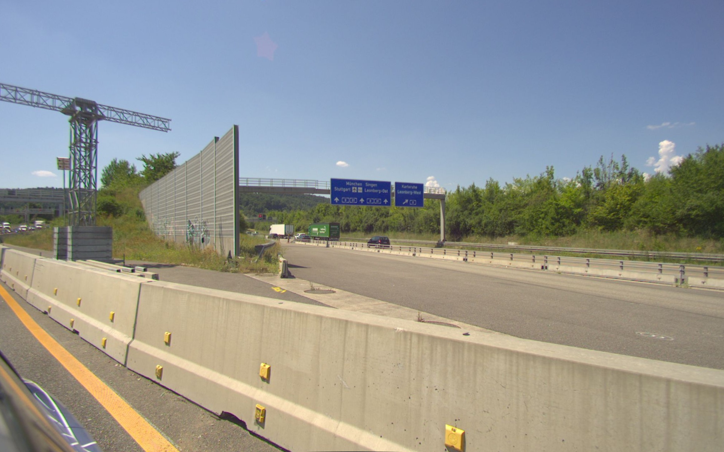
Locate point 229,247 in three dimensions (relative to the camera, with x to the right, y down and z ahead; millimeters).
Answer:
(-5568, 979, 16495)

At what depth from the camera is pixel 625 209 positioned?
39.7m

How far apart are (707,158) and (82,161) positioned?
43.7 metres

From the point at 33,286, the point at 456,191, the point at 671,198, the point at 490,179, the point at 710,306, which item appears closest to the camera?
the point at 33,286

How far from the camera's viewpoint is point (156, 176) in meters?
53.9

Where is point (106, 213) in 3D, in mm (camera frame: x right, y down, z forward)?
(-26614, -1200, 40115)

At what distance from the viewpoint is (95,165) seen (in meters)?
15.4

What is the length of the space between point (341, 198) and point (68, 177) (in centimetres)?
3620

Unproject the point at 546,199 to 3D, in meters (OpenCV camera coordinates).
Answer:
(23.81, -3.11, 47.13)

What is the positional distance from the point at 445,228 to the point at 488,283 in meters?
49.1

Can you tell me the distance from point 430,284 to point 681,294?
772 cm

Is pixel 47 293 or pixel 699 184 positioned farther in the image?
pixel 699 184

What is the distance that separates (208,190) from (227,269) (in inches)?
328

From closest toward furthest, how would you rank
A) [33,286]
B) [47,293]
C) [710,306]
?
[47,293]
[33,286]
[710,306]

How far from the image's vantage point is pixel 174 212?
29021mm

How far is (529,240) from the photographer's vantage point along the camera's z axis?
46.2m

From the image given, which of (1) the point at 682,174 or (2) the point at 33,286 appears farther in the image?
(1) the point at 682,174

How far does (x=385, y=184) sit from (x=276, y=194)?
51.0 feet

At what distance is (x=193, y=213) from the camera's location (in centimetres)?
2419

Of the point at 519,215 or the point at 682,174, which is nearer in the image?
the point at 682,174

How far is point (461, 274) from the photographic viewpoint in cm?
1544

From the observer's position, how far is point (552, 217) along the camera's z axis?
44453 millimetres

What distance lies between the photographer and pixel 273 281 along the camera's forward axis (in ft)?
36.5
